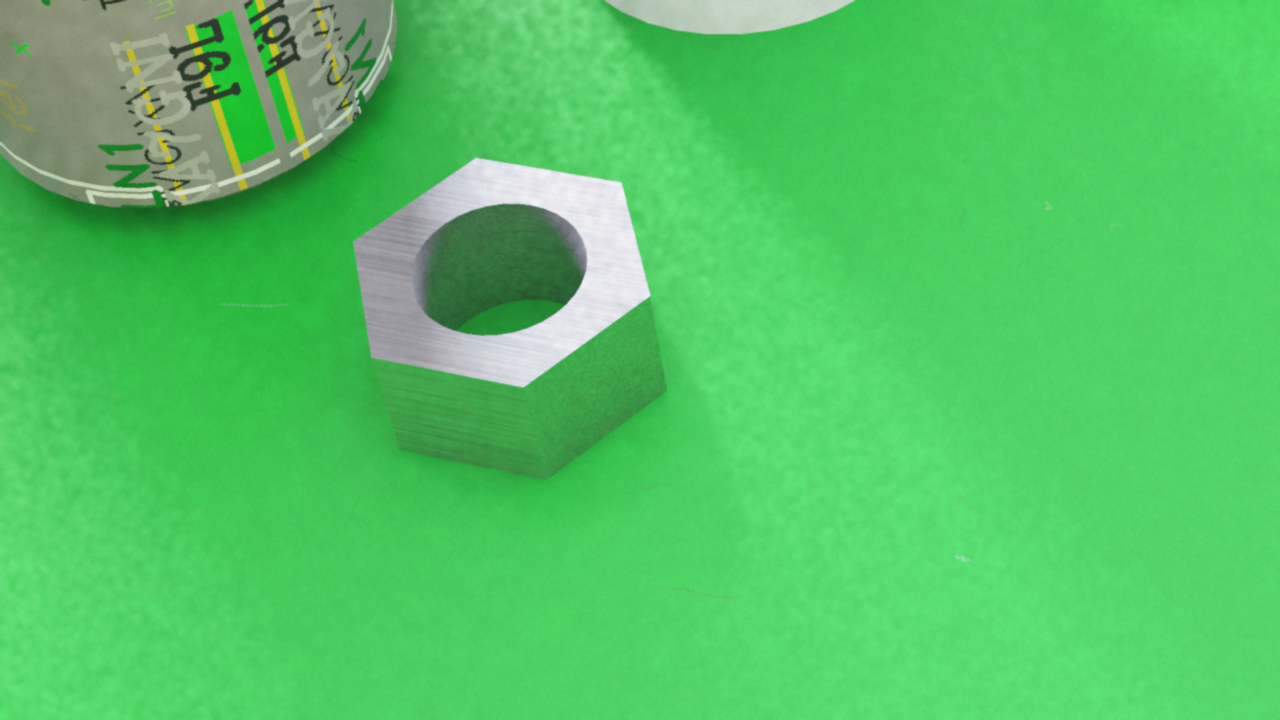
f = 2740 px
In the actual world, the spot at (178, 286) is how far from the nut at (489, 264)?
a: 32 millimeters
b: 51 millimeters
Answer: b: 51 millimeters
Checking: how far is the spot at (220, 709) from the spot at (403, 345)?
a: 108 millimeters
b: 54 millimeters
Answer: b: 54 millimeters
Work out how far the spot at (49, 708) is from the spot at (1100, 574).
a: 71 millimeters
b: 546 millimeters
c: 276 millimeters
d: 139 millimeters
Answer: d: 139 millimeters
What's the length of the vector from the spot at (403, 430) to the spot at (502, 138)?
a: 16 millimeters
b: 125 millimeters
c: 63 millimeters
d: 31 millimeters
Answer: c: 63 millimeters
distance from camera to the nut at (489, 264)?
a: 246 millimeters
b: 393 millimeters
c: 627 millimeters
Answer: b: 393 millimeters
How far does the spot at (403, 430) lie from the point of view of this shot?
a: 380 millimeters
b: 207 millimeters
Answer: a: 380 millimeters
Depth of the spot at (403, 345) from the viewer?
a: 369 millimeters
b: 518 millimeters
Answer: a: 369 millimeters
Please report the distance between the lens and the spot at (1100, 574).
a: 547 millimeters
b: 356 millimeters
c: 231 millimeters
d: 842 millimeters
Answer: b: 356 millimeters
